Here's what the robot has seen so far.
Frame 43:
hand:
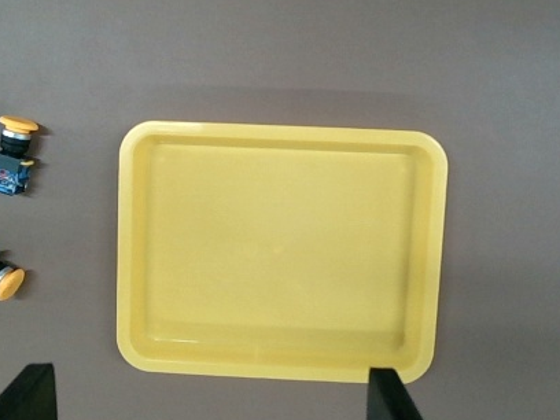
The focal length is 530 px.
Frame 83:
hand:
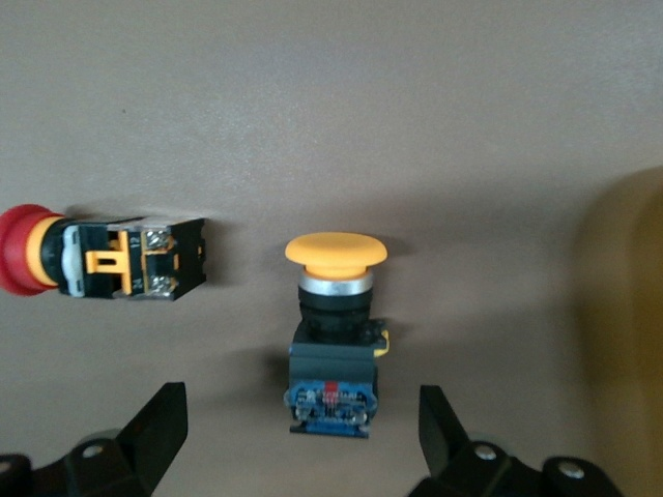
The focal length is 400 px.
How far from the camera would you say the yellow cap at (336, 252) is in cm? Somewhere near 14.9 centimeters.
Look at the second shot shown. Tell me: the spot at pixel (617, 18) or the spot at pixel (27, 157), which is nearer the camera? Going with the spot at pixel (617, 18).
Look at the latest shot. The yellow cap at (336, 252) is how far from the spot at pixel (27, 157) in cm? Just about 15.0 centimeters.
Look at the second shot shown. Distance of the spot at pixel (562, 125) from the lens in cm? Maybe 15.7 centimeters.
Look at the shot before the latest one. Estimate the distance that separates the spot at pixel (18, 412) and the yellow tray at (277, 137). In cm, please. I'd say 43.4 centimeters.
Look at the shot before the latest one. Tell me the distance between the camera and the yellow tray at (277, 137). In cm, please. It's roughly 53.7 centimeters from the lens.
